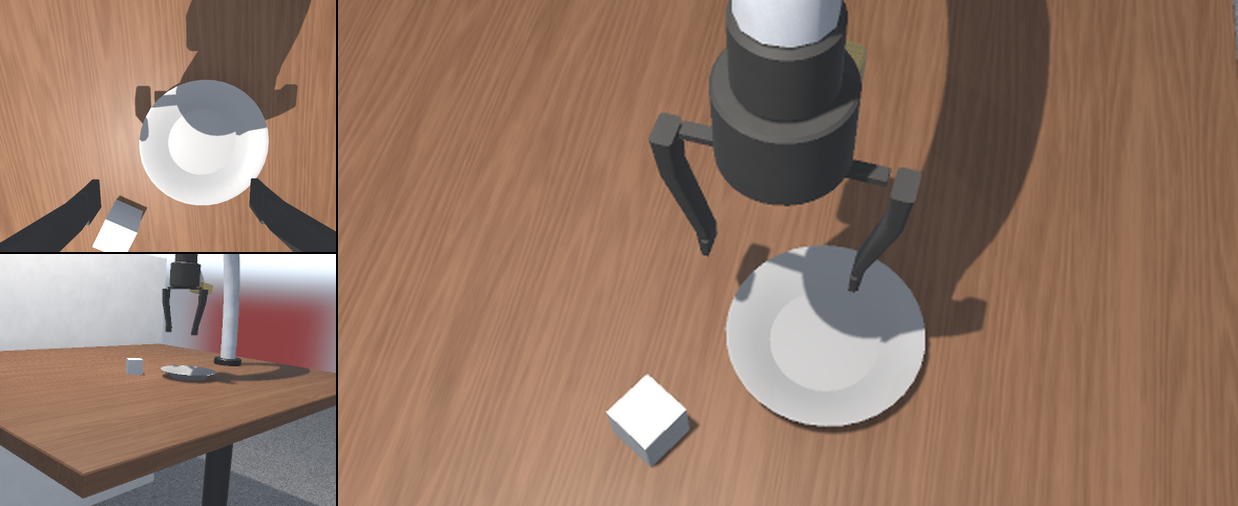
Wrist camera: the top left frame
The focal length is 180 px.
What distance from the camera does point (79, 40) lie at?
205 mm

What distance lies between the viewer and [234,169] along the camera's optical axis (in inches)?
8.44

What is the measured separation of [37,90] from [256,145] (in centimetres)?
26.0

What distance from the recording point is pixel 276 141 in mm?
217

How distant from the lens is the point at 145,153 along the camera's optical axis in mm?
205

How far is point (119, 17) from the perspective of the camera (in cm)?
19.9

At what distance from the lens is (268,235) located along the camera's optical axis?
238 millimetres

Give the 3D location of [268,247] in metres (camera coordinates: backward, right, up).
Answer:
(-0.241, 0.138, -0.166)

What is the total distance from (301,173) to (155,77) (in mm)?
218

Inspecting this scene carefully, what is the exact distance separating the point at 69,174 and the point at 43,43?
0.155 m

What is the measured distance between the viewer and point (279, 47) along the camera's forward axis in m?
0.199

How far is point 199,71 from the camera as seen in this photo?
0.676 feet

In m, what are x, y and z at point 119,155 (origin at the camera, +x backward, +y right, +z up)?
(-0.225, -0.059, -0.037)

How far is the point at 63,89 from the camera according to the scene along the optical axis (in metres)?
0.214

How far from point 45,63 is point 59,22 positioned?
0.158 ft

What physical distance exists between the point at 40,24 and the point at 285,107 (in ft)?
0.965

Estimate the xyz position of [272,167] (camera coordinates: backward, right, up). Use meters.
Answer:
(-0.222, 0.133, -0.053)

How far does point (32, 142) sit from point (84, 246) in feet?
0.497
